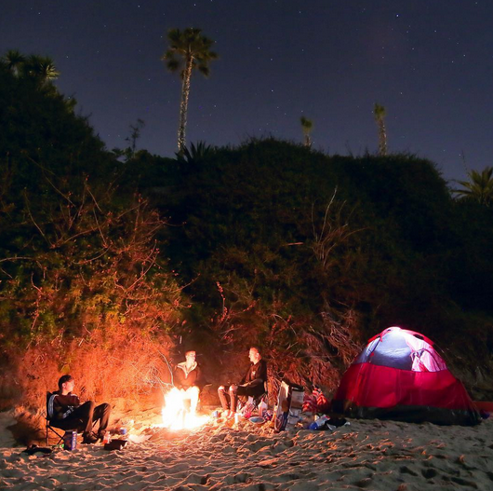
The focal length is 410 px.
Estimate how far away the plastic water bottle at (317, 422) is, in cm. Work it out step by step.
Opposite edges: (310, 430), (327, 416)
Physical size ≈ 32.2 cm
Size in the image = sqrt((327 - 310)^2 + (430 - 416)^2) = 22 px
Depth = focal length * physical size / size in the image = 410 * 32.2 / 22 = 600.1 cm
